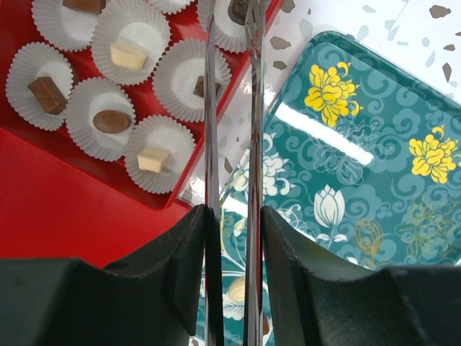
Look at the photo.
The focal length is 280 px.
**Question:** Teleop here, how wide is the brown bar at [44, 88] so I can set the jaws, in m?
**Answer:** About 0.023 m, judging by the image.

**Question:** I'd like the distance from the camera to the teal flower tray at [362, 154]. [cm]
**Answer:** I'd say 30.1 cm.

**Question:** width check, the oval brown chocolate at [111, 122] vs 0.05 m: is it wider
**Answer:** No

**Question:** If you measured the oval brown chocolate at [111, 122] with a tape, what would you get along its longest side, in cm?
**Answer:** Estimated 3.9 cm.

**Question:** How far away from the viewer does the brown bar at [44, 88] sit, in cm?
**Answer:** Looks like 28.7 cm.

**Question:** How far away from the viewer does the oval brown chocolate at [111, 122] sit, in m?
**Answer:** Its depth is about 0.286 m.

